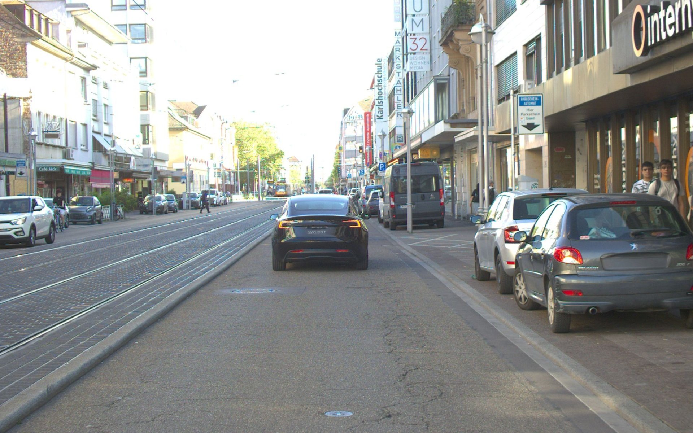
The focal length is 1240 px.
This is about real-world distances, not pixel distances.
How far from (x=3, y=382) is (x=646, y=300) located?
20.6 ft

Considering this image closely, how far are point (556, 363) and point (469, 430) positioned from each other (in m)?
3.19

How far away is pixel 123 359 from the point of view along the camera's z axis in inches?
441

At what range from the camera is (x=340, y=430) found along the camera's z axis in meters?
8.04

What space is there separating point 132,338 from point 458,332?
3.61 metres

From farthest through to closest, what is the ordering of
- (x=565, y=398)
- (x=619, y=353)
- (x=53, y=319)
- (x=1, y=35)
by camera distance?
(x=1, y=35) > (x=53, y=319) > (x=619, y=353) > (x=565, y=398)

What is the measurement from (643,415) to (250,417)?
2.72 meters

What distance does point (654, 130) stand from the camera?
2442 cm

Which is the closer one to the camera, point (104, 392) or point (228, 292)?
point (104, 392)

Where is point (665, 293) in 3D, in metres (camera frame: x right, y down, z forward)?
(3.20, 0.81, 12.34)

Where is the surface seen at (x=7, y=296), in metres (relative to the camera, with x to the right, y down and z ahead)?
(-4.79, 1.20, 17.62)

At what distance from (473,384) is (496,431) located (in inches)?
76.1

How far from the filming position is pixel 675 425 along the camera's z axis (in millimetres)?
8104

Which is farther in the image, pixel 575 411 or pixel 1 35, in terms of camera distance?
pixel 1 35

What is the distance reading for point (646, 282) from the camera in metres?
12.4

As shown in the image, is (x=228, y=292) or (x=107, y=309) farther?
(x=228, y=292)

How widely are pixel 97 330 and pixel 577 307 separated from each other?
4983 mm

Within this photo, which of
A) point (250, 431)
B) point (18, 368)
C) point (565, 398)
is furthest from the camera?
point (18, 368)

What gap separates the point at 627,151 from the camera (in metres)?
27.1

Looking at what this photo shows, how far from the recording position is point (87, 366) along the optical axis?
33.8ft

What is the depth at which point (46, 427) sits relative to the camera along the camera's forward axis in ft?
26.7

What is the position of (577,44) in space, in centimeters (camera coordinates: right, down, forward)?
(607, -432, 3214)

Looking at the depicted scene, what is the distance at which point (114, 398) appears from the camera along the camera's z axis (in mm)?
9269
